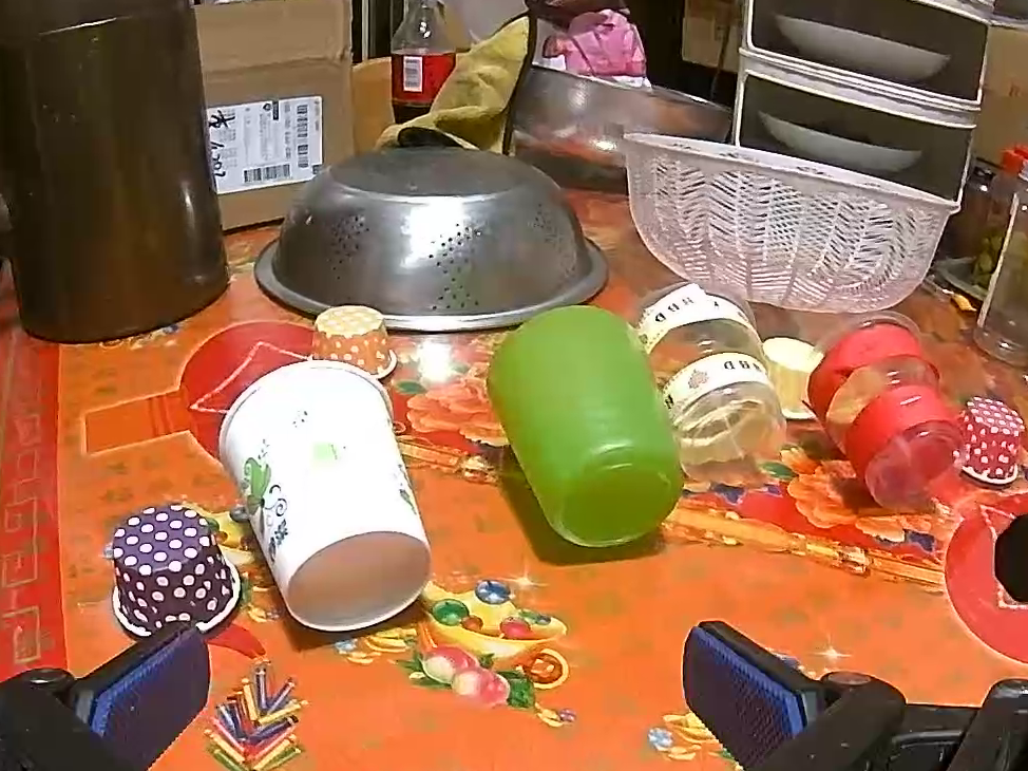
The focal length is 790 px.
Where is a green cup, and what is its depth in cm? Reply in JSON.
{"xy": [587, 426], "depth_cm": 29.7}
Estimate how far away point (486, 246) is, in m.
0.492
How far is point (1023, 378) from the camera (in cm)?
46.5
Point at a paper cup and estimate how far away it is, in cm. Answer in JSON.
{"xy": [329, 489], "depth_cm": 25.9}
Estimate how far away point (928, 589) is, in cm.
29.8
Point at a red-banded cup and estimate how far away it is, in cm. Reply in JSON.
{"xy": [887, 409], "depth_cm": 31.9}
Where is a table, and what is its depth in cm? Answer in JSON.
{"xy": [21, 546], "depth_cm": 31.7}
